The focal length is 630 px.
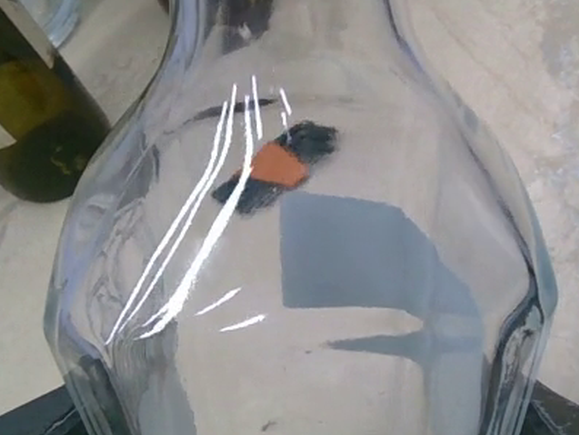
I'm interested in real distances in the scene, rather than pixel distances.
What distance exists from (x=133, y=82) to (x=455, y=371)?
14.99 inches

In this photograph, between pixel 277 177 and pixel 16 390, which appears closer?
pixel 277 177

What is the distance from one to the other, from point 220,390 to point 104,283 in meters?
0.019

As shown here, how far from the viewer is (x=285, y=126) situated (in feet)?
0.252

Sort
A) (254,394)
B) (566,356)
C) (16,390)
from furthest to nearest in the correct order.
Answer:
(16,390), (566,356), (254,394)

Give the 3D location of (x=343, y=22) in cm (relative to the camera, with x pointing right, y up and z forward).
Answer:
(0.7, 2.3, 7.5)

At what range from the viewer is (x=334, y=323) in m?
0.072

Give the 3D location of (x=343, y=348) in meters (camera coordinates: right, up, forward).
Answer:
(0.006, -0.015, 0.072)

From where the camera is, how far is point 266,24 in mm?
75

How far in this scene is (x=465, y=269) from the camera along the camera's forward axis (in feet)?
0.262

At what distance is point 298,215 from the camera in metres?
0.074

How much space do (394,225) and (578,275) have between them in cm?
22.5

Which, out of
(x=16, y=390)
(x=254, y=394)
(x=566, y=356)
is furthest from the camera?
(x=16, y=390)

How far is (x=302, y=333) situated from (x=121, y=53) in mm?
408

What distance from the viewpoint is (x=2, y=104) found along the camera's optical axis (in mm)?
324

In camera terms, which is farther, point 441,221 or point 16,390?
point 16,390

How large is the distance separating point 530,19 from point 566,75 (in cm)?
4.9

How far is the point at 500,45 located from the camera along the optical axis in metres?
0.353

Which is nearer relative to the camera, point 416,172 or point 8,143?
point 416,172

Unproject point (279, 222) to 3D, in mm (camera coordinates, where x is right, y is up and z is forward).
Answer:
(-1, -1, 74)

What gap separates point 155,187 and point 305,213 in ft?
0.063

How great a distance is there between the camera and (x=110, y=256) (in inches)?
3.10

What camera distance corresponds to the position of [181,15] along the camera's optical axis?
0.081m
